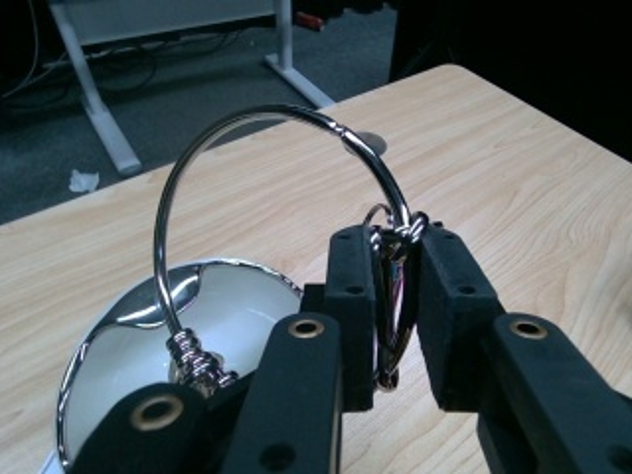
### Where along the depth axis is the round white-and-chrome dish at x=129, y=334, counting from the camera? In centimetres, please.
20.5 cm.

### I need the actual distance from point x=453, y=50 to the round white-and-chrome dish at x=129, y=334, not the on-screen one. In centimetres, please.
127.3 cm.

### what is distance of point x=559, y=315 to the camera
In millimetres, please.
343 mm.

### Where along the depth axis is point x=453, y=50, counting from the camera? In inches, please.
48.1 in.

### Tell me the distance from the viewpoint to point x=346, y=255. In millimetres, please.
92 mm.

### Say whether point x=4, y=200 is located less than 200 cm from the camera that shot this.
Yes.

